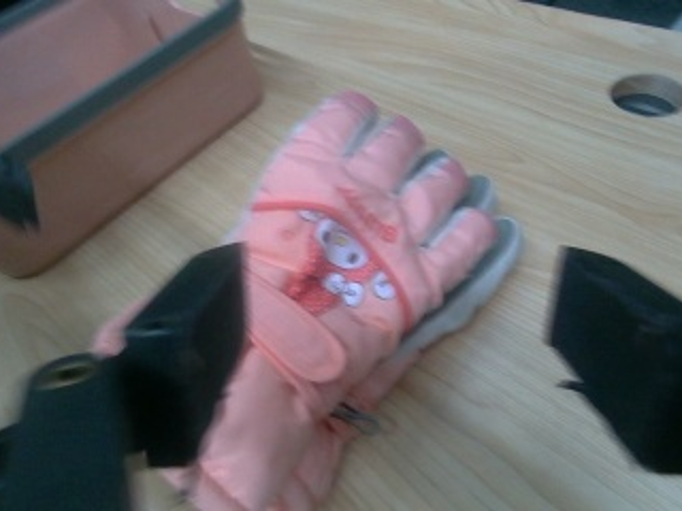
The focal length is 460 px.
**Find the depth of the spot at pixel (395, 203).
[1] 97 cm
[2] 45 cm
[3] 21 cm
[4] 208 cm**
3

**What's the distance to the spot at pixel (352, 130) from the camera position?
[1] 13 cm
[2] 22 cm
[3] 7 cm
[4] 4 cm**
2

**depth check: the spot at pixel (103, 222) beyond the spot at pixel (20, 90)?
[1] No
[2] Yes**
1

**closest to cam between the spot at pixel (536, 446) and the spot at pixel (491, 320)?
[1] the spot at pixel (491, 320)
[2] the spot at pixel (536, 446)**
2

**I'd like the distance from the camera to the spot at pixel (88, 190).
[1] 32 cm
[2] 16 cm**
1

